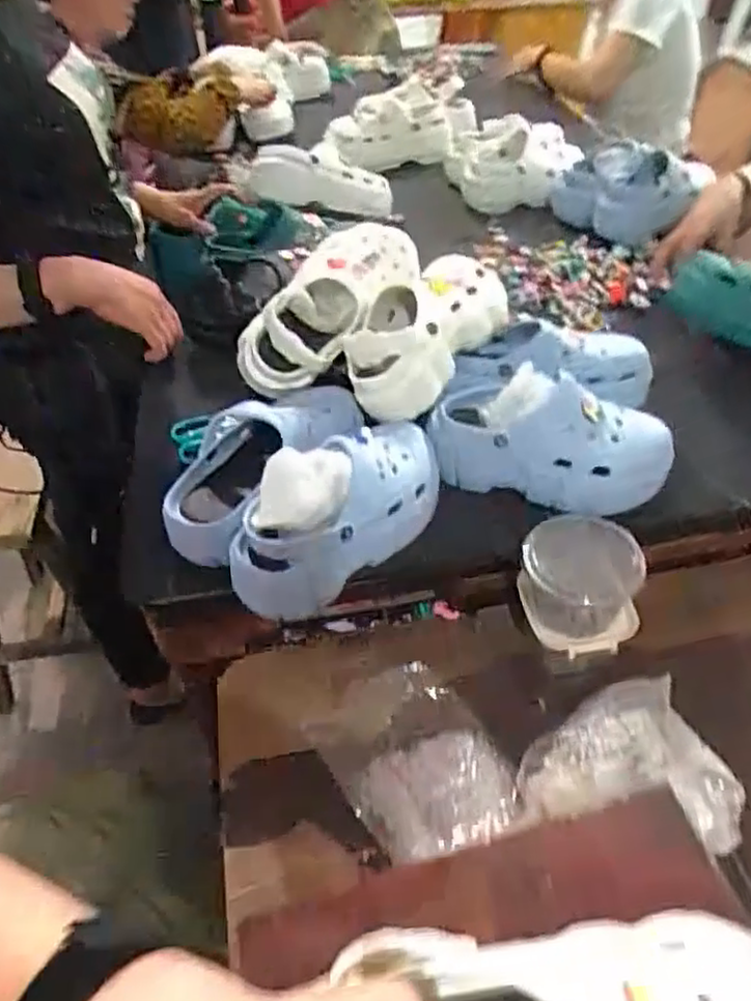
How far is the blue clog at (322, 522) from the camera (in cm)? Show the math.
Opposite edges: (231, 585), (426, 434)
True span ≈ 24.5 cm
Span in the image = √((426 - 231)² + (585 - 434)²) = 247 px
Focal length ≈ 720 px
Depth = focal length · true span / span in the image = 720 · 24.5 / 247 = 71.4 cm
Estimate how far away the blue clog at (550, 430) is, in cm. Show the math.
Opposite edges: (431, 413), (671, 469)
True span ≈ 27.0 cm
Span in the image = √((671 - 431)² + (469 - 413)²) = 246 px
Depth = focal length · true span / span in the image = 720 · 27.0 / 246 = 79.0 cm
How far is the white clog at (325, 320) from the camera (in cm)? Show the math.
Opposite edges: (246, 383), (401, 229)
True span ≈ 26.2 cm
Span in the image = √((401 - 246)² + (383 - 229)²) = 218 px
Depth = focal length · true span / span in the image = 720 · 26.2 / 218 = 86.5 cm
